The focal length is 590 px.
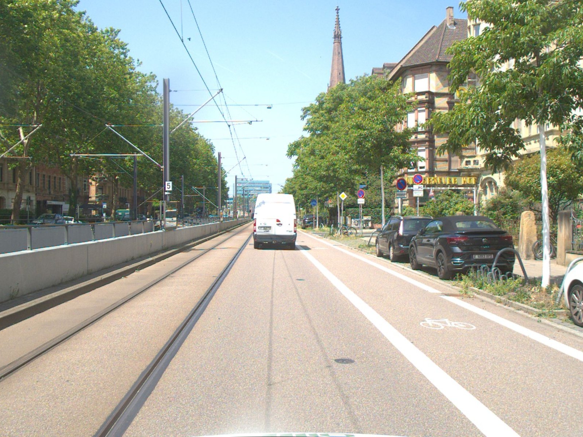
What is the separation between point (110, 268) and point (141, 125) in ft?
208

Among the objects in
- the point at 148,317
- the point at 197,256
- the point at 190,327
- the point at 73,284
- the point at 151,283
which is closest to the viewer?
the point at 190,327

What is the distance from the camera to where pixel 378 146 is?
27.0m

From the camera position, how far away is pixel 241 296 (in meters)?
11.3

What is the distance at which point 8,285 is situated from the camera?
9.33 metres

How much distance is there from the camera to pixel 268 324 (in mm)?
8422

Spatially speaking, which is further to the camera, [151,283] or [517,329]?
[151,283]

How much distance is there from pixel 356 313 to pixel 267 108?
4254 centimetres

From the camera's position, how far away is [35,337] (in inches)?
294

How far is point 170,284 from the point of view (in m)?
13.3

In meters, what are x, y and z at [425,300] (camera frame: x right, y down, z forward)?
(2.55, 1.49, 11.26)

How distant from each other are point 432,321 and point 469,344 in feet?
5.27

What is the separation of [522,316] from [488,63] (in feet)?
14.2

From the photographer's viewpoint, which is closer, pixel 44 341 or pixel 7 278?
pixel 44 341

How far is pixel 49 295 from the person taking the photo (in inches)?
403

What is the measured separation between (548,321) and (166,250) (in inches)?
670

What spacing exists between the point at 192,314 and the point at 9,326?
2599mm

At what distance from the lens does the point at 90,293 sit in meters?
11.6

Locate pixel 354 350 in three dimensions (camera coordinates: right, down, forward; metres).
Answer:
(0.74, 1.49, 6.96)

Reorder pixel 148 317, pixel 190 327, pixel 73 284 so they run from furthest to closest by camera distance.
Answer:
1. pixel 73 284
2. pixel 148 317
3. pixel 190 327

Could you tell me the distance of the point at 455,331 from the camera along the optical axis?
27.0 ft

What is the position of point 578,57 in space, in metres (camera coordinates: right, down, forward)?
(4.91, -2.63, 10.19)

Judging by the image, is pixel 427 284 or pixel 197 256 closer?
pixel 427 284
